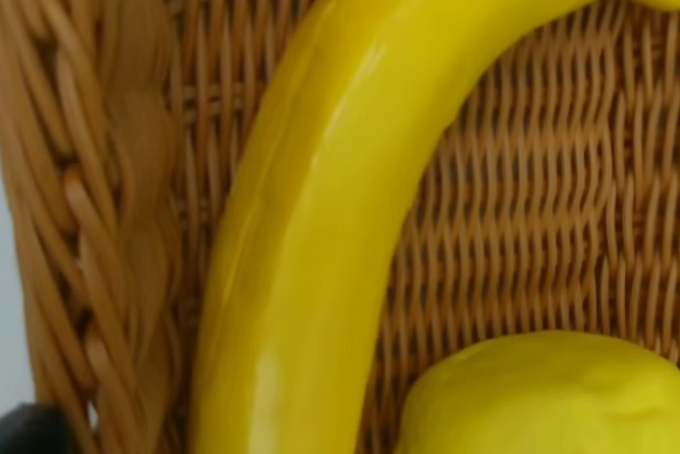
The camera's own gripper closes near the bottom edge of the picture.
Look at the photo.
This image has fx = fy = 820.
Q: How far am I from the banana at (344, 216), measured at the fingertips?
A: Around 2.1 in to the banana at (344, 216).
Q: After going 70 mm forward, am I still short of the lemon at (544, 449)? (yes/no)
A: No
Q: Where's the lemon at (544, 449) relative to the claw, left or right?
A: Should be right.
